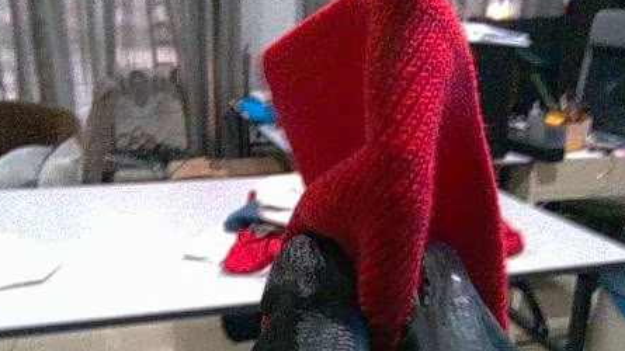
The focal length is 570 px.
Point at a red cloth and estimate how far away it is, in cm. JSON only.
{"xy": [374, 86], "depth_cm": 6.8}
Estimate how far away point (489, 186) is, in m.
0.09
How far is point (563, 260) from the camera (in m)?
0.96
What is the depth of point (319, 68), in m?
0.10
